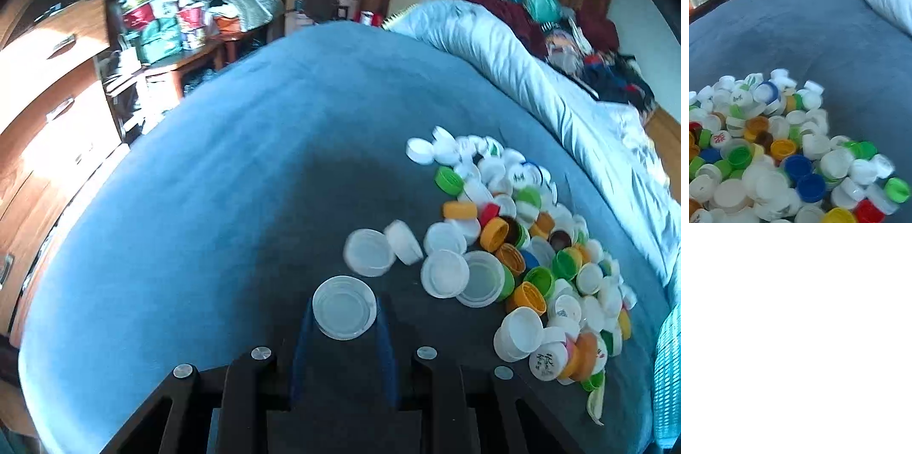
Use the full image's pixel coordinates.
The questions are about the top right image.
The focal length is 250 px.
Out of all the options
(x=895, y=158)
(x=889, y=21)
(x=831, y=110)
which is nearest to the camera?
(x=895, y=158)

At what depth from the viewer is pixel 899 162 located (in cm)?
30.3

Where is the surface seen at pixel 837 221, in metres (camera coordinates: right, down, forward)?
(0.038, 0.105, 0.222)

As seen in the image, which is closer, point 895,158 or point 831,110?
point 895,158

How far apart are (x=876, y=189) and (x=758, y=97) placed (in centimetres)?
21.2

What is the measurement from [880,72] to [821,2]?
1.811 ft

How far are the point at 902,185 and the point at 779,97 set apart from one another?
0.215 metres

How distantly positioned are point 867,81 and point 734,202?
1.094ft

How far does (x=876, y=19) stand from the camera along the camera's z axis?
2.453ft

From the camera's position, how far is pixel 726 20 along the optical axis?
2.617 feet

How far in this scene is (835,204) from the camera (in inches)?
9.53

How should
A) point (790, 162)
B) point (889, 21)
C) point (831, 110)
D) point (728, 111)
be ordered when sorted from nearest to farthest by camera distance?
1. point (790, 162)
2. point (728, 111)
3. point (831, 110)
4. point (889, 21)

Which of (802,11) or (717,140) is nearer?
(717,140)

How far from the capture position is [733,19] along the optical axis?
791 mm

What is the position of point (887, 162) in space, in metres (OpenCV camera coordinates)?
(0.107, 0.058, 0.286)

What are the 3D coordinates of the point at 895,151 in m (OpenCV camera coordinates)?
(0.130, 0.050, 0.318)

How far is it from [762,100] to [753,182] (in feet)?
0.514

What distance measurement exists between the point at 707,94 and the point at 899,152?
0.318m

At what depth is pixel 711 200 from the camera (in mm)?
237

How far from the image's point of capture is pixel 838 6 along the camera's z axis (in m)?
0.861

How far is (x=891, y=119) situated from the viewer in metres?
0.373

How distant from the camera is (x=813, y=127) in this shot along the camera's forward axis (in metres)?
0.316
